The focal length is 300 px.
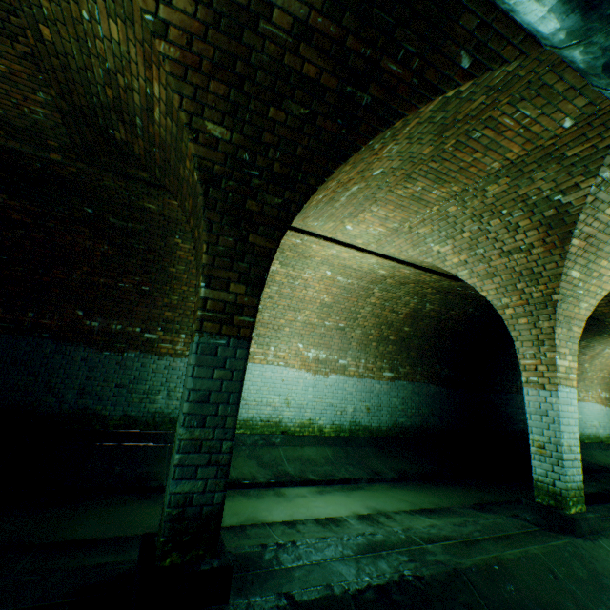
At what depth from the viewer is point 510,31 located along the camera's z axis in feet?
7.62

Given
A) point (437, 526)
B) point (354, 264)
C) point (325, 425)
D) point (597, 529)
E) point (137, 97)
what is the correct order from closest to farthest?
point (137, 97)
point (437, 526)
point (597, 529)
point (354, 264)
point (325, 425)

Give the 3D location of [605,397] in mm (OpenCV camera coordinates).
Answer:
(13942, 4308, 14141)

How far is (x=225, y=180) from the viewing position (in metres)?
2.56

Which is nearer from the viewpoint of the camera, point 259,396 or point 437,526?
point 437,526

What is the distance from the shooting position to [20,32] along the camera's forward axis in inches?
109

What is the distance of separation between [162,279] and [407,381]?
756 cm

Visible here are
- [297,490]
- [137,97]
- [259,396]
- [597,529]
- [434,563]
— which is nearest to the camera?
[137,97]

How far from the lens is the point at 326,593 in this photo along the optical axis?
2.38 metres

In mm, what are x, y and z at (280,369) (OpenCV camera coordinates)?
(-631, 1671, 7922)

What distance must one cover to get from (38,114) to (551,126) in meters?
5.81

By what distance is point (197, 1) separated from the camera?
202 cm

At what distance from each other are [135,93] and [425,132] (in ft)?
9.26

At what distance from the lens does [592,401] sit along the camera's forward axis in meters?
13.7

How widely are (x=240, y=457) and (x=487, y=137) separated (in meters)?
7.04

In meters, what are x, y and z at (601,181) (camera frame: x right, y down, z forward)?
(3.41, -1.42, 3.50)

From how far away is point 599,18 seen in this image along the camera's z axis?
146 cm

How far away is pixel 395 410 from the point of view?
9.20 metres

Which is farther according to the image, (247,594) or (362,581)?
(362,581)

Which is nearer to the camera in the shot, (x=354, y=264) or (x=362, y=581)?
(x=362, y=581)

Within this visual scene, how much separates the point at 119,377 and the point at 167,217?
351 centimetres

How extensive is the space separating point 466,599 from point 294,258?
5.90 meters

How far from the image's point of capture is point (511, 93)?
285 centimetres
